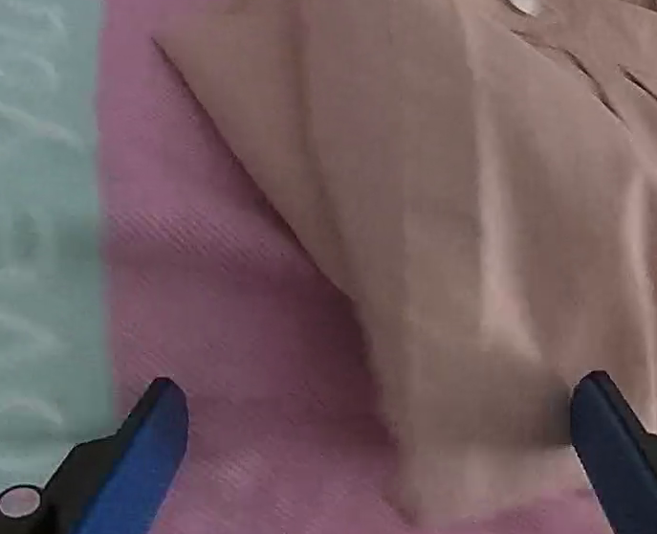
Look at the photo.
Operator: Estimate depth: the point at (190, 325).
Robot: 14.3 cm
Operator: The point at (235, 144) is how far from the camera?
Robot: 15.6 cm
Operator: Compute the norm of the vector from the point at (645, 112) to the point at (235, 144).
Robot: 14.4 cm
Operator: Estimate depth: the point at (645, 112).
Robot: 18.6 cm
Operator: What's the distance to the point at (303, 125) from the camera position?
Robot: 14.8 cm
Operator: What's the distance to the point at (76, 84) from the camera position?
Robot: 15.4 cm
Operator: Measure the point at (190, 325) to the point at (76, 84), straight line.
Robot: 7.8 cm
